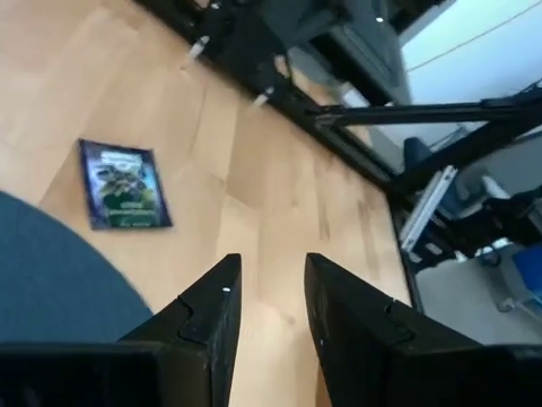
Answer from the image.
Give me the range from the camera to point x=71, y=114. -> 284 millimetres
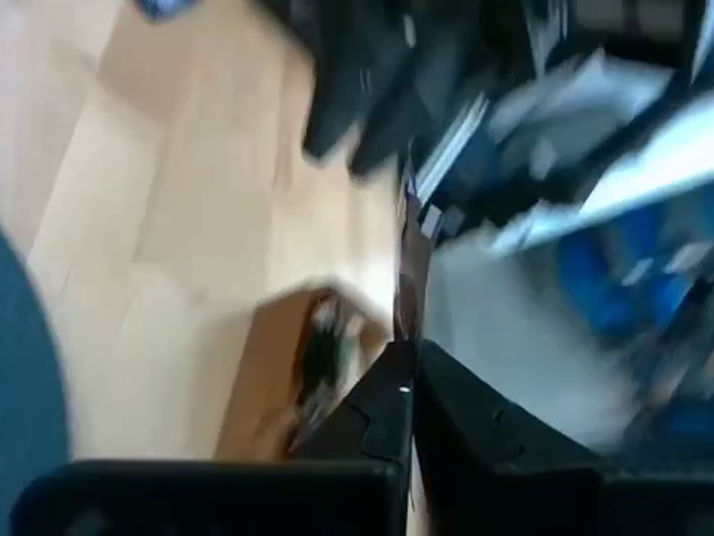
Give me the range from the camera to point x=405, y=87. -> 178 millimetres
